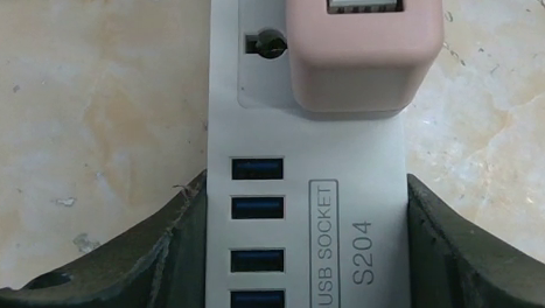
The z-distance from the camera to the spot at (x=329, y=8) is 8.6 cm.
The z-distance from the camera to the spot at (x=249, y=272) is 12.0 cm.
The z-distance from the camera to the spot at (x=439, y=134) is 16.1 cm.
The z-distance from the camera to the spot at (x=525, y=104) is 16.4 cm.
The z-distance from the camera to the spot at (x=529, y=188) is 15.8 cm.
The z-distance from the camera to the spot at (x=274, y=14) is 12.6 cm.
